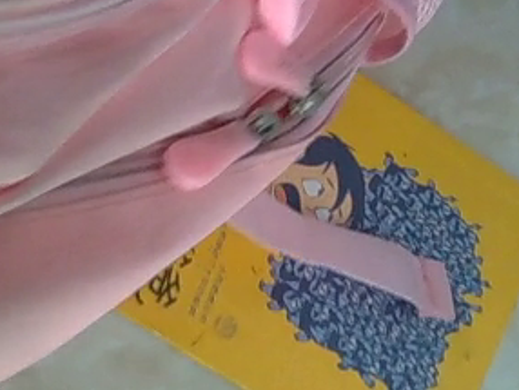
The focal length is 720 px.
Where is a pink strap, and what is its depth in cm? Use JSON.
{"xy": [380, 262], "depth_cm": 29.6}
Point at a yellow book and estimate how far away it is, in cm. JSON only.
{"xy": [327, 347], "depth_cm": 28.3}
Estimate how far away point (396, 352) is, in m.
0.289
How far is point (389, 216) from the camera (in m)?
0.301
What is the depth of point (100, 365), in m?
0.276
